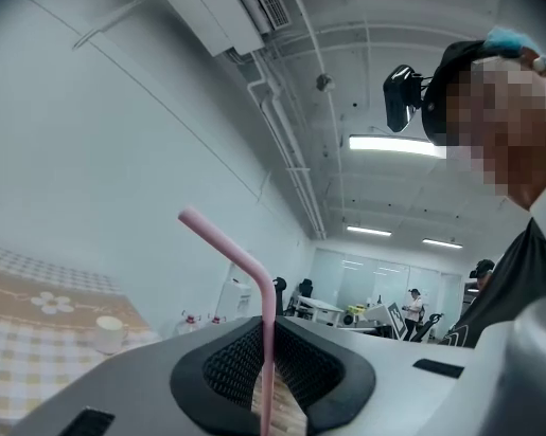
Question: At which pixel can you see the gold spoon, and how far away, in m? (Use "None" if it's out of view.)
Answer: None

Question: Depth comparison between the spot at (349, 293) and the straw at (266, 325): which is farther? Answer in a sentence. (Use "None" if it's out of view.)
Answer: Of the spot at (349, 293) and the straw at (266, 325), the one with the larger depth is the spot at (349, 293).

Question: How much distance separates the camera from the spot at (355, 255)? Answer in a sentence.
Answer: The spot at (355, 255) is at a depth of 4.59 metres.

